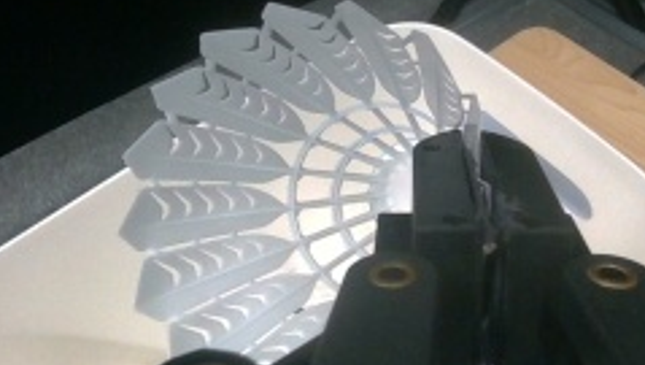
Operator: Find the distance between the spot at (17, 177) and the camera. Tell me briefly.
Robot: The z-distance from the camera to the spot at (17, 177) is 1.402 m.
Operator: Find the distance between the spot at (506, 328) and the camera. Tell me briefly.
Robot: The z-distance from the camera to the spot at (506, 328) is 0.078 m.
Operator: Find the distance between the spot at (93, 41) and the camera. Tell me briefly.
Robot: The z-distance from the camera to the spot at (93, 41) is 1.206 m.
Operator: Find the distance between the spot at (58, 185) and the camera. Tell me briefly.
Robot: The z-distance from the camera to the spot at (58, 185) is 1.371 m.
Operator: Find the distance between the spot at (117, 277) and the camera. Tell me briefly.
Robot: The z-distance from the camera to the spot at (117, 277) is 0.310 m.
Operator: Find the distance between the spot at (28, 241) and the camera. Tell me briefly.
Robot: The z-distance from the camera to the spot at (28, 241) is 0.265 m.
